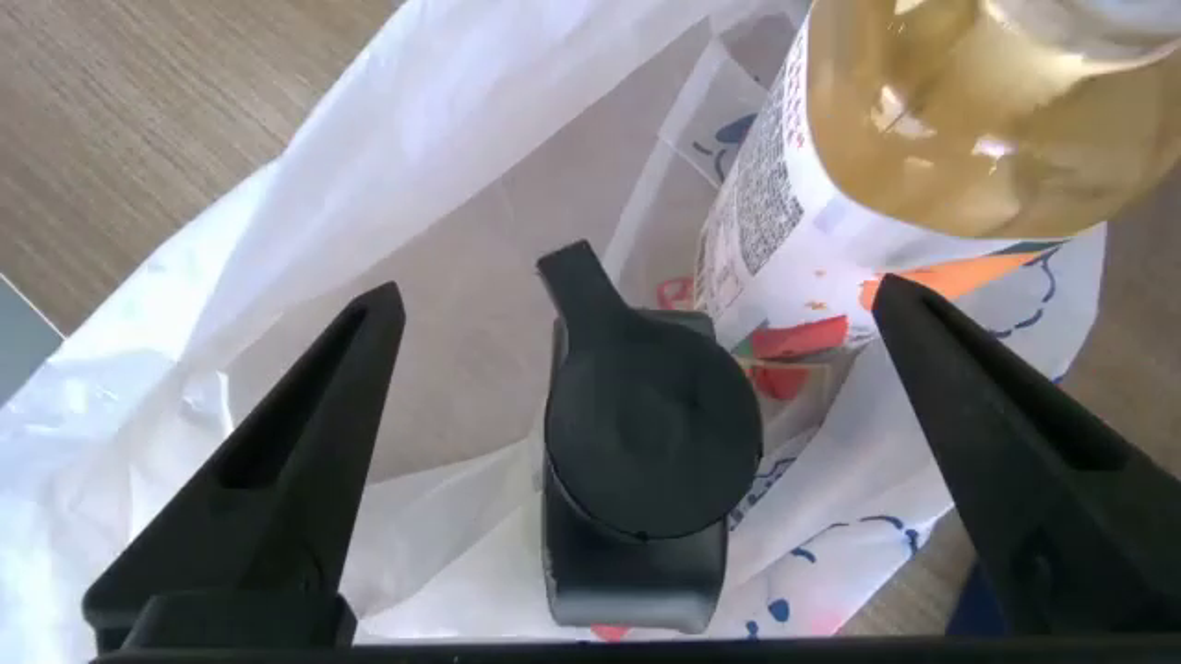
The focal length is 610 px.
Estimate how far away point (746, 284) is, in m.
0.170
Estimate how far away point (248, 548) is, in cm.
6.5
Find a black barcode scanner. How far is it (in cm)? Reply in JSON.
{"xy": [654, 426], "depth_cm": 8.2}
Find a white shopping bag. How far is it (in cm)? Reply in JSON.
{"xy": [489, 146], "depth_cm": 17.4}
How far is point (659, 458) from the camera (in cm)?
8.0
